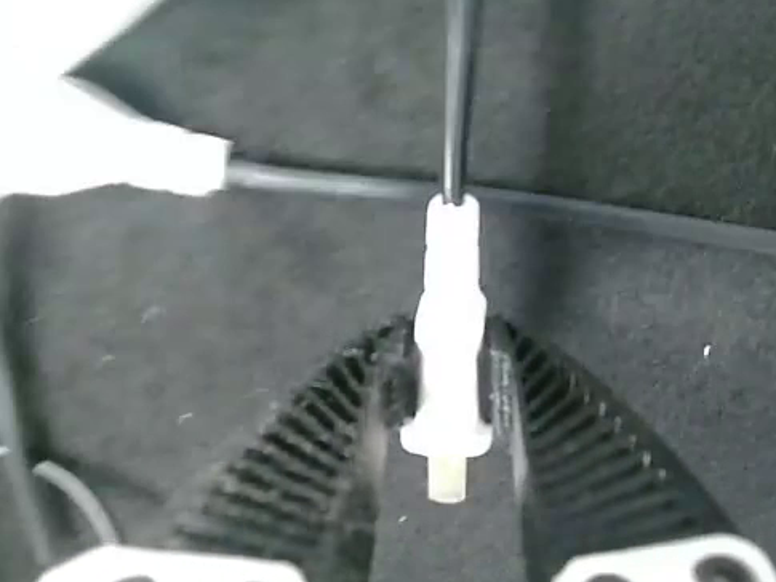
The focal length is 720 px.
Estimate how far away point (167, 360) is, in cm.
15.5
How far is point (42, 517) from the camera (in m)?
0.177
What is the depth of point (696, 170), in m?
0.132
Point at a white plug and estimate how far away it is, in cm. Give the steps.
Position in the image: (447, 432)
Edges: (445, 203), (445, 502)
Size in pixels = 502 - 203 = 299 px
True size ≈ 5.3 cm
Distance = focal length * true size / size in pixels = 720 * 5.3 / 299 = 12.8 cm
